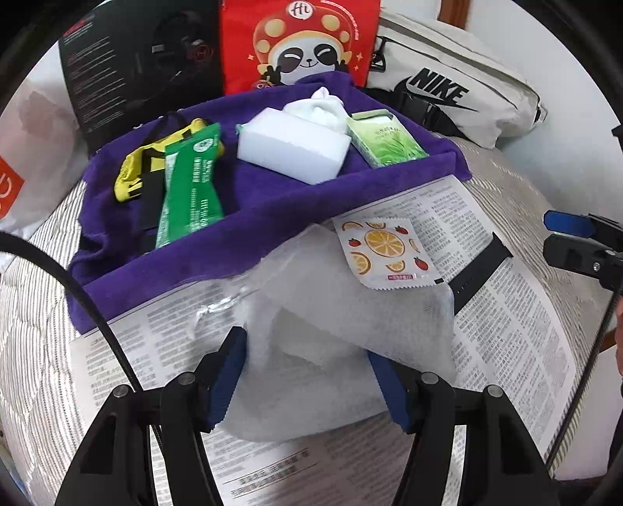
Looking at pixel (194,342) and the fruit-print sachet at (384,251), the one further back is the fruit-print sachet at (384,251).
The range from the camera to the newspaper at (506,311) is 13.8 cm.
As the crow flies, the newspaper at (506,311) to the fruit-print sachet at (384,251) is 11.7 cm.
